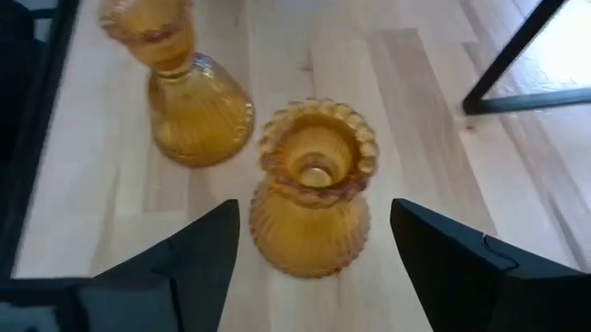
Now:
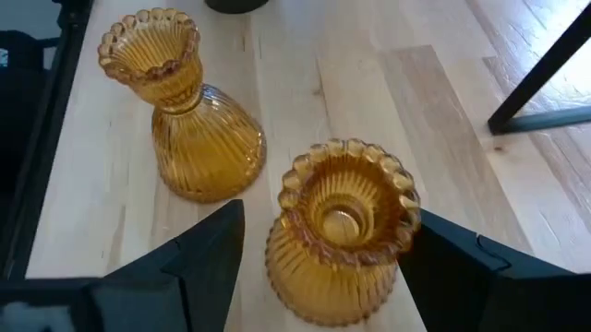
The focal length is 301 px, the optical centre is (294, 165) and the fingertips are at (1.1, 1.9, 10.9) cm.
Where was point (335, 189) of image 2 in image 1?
[311, 146]
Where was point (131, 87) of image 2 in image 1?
[129, 47]
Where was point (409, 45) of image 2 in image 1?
[395, 27]
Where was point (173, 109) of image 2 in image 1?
[168, 73]
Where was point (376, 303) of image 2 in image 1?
[348, 258]
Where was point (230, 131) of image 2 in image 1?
[221, 100]
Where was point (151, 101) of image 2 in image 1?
[148, 64]
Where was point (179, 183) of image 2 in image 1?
[172, 147]
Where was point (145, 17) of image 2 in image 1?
out of view
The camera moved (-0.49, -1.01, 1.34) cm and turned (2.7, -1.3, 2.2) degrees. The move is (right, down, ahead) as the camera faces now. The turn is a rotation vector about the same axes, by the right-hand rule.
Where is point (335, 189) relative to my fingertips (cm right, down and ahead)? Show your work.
In image 1: (311, 146)
Lens distortion: small
Corrected for the turn = (311, 146) rotated by (-2.7, 1.3, -2.2) degrees = (317, 159)
Shift in y = 159 − 189 = -30 px
Pixels from centre = 159 − 165 = -6 px
Depth = (focal length × move down − pixels from centre × move ahead) ÷ shift = (301 × (-1.01) − (-6) × 1.34) ÷ (-30) = (-304.01 − (-8.04)) ÷ (-30) = -295.97 ÷ (-30) = 9.9 cm
Right of the camera = (x − centre x) × depth ÷ focal length = (335 − 294) × 9.9 ÷ 301 = 1.3 cm
Down from the camera = (y − centre y) × depth ÷ focal length = (189 − 165) × 9.9 ÷ 301 = 0.8 cm
From the fingertips = (right, down, depth) − fingertips = (1.3, 0.8, 9.9) − (1.1, 1.9, 10.9) = (0.2, -1.1, -1.0) cm
Would the fingertips close on that exact spot? maybe
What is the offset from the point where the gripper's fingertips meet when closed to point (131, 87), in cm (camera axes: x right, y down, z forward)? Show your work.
In image 1: (129, 47)
Lens distortion: small
Corrected for the turn = (129, 47) rotated by (-2.7, 1.3, -2.2) degrees = (136, 70)
Shift in y = 70 − 87 = -17 px
Pixels from centre = 70 − 165 = -95 px
Depth = (focal length × move down − pixels from centre × move ahead) ÷ shift = (301 × (-1.01) − (-95) × 1.34) ÷ (-17) = (-304.01 − (-127.3)) ÷ (-17) = -176.71 ÷ (-17) = 10.4 cm
Right of the camera = (x − centre x) × depth ÷ focal length = (131 − 294) × 10.4 ÷ 301 = -5.6 cm
Down from the camera = (y − centre y) × depth ÷ focal length = (87 − 165) × 10.4 ÷ 301 = -2.7 cm
From the fingertips = (right, down, depth) − fingertips = (-5.6, -2.7, 10.4) − (1.1, 1.9, 10.9) = (-6.7, -4.6, -0.5) cm
Would the fingertips close on that exact spot? no
